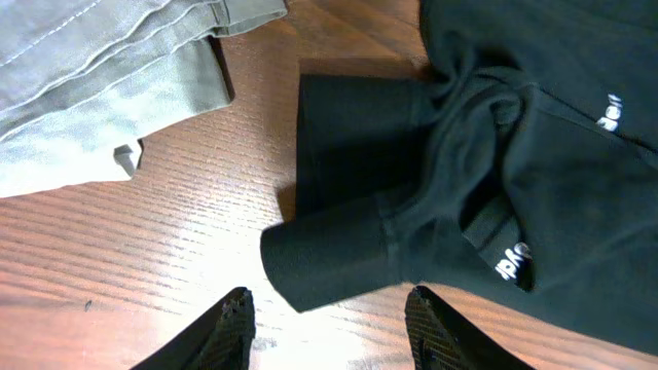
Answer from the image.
Q: Seen from the wrist camera, if the white word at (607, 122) were carried over to a box held by the gripper, which way would the white word move, right or left?
A: left
Q: Hand placement for shoving the white word away from the gripper: left or right side of it, from the camera's view?
A: left
